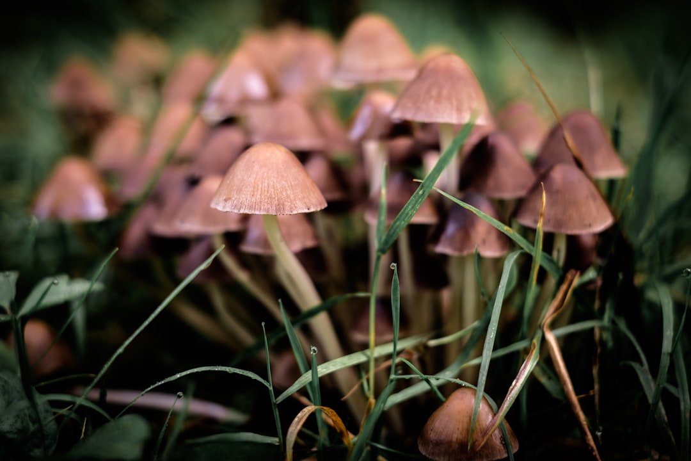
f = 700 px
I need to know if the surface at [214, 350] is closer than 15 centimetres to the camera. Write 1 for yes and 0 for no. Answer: 0
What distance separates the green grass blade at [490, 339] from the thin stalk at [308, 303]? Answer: 6.2 centimetres.
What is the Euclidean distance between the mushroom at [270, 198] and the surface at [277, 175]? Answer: 0.6 centimetres.
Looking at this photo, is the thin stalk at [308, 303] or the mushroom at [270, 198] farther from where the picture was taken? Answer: The thin stalk.
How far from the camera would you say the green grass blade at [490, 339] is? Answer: 16.0 centimetres.
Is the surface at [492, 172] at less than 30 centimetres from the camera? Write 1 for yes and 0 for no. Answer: 1
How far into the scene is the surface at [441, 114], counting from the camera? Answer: 18.5 centimetres.
